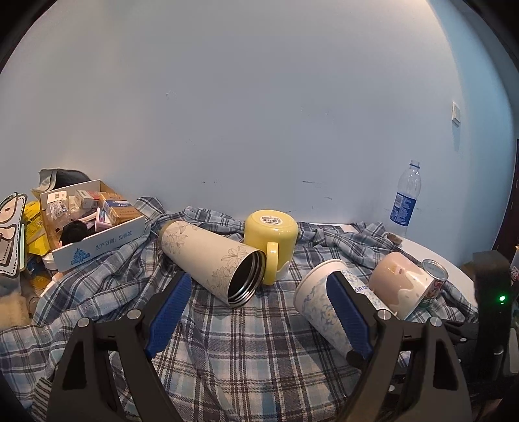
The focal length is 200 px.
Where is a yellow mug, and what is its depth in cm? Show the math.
Location: (271, 232)
Opposite edges: (243, 240), (293, 252)
Apparent size = √((293 − 243)² + (252 − 240)²) = 51 px
Real size ≈ 7.8 cm
Depth = focal length × real size / apparent size = 200 × 7.8 / 51 = 30.6 cm
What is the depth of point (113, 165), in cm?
37.6
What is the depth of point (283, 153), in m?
0.447
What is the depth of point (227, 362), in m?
0.172
